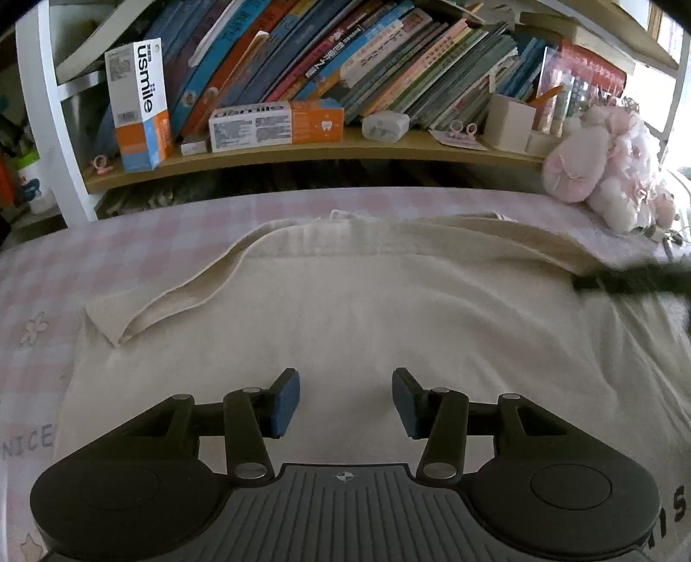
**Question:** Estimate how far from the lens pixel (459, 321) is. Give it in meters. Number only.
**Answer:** 0.194

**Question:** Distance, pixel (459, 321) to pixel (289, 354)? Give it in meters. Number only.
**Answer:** 0.105

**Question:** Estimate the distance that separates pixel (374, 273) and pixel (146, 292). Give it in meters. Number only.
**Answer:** 0.159

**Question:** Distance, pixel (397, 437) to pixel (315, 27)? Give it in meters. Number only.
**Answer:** 0.394

